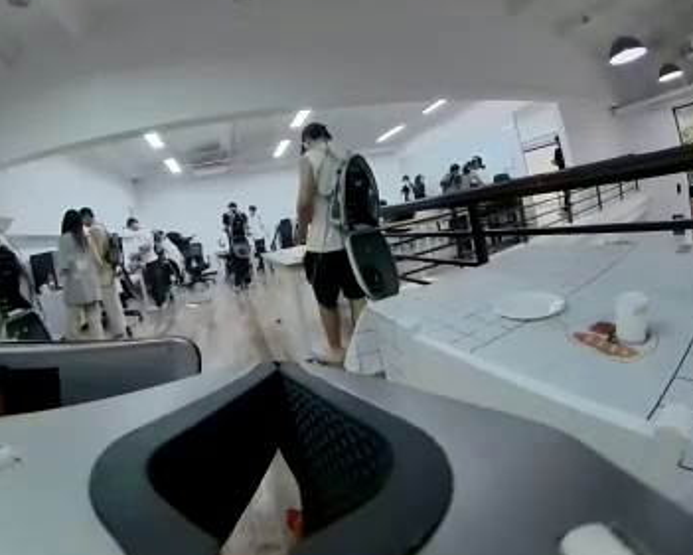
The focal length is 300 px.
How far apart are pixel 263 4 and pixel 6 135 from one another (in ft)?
9.140

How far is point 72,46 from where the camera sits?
55.49 inches

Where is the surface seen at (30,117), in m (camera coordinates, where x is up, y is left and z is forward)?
(1.280, 2.733, 1.437)

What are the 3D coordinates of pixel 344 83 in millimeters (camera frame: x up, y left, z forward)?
(1859, -48, 2529)

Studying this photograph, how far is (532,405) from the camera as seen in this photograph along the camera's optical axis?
10.50 inches

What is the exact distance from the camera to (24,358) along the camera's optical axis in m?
0.055

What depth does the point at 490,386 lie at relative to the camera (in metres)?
0.315

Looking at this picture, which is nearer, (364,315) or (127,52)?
(364,315)

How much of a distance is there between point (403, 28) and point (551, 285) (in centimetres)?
326.7

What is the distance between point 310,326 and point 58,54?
329.7 centimetres

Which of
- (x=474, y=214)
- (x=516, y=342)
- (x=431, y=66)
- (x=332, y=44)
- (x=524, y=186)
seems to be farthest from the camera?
(x=431, y=66)

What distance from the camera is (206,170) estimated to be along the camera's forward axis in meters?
4.009

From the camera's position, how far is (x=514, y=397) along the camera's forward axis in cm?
28.7

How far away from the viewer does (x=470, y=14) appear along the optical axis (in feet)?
9.179

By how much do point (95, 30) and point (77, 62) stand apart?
35.5 centimetres

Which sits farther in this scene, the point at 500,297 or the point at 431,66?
the point at 431,66

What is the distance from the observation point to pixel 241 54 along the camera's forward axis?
207.2 cm

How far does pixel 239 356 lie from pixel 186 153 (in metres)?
3.227

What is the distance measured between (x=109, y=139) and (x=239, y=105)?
1226 millimetres

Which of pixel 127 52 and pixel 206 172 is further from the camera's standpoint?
pixel 206 172

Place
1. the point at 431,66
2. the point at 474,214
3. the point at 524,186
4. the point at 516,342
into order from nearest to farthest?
1. the point at 516,342
2. the point at 524,186
3. the point at 474,214
4. the point at 431,66

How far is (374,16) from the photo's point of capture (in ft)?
7.963

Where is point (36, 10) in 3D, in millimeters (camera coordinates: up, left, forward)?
(2023, 2396, 928)
